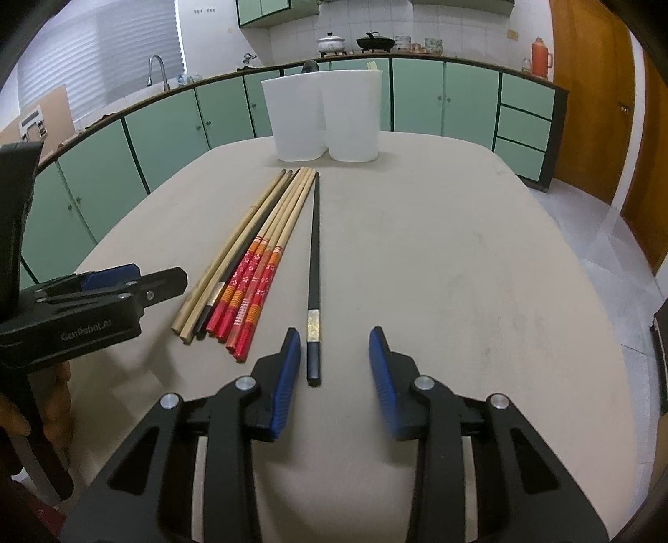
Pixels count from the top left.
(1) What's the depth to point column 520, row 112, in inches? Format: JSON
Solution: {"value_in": 40.8}
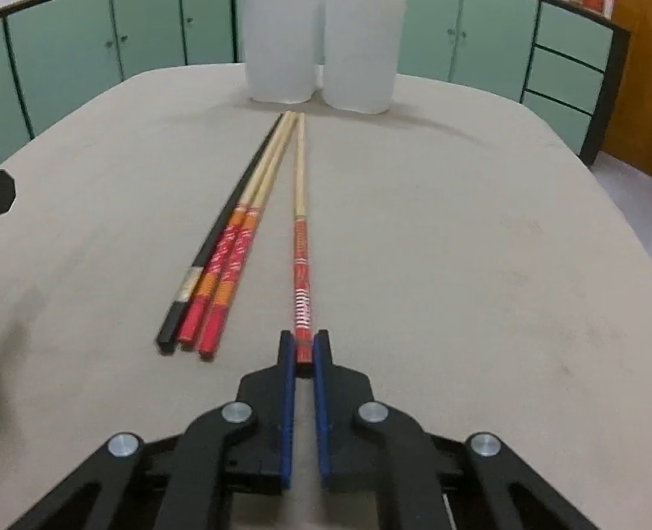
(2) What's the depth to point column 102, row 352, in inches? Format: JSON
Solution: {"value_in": 4.8}
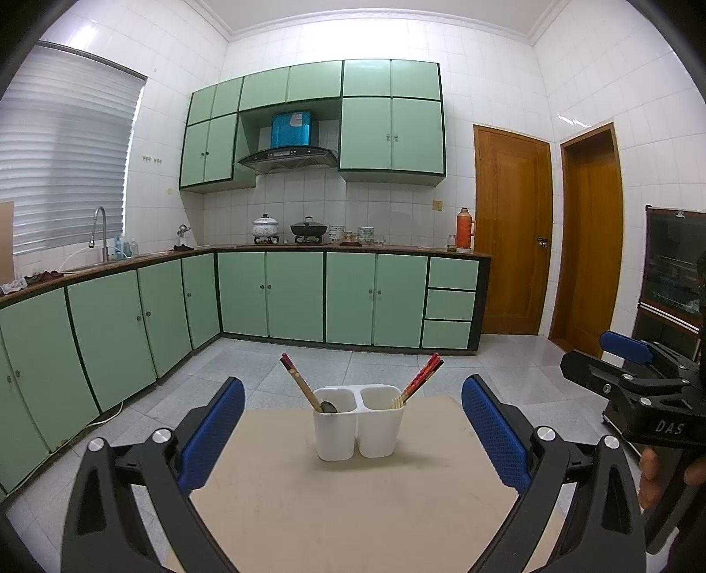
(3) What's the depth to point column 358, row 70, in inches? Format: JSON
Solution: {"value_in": 62.7}
